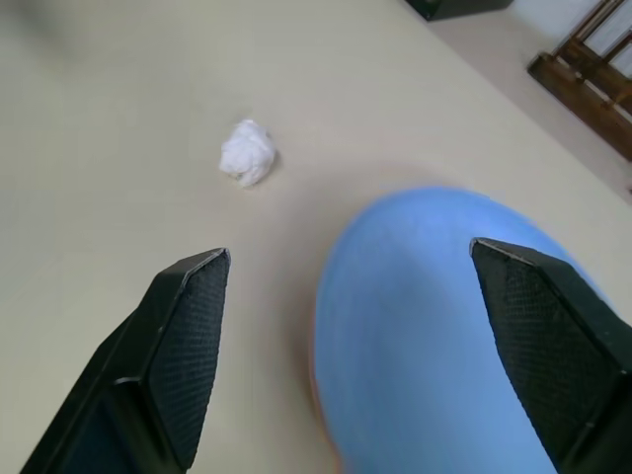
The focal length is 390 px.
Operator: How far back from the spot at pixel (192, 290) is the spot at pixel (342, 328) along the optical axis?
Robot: 10.5 centimeters
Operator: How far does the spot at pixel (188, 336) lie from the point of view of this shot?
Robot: 7.2 centimeters
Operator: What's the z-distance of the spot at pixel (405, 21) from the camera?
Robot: 40.3 centimeters
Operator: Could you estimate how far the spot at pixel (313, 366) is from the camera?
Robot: 16.8 centimeters
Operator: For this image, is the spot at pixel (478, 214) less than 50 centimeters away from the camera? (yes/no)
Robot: Yes
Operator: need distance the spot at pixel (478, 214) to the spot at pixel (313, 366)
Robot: 14.5 centimeters
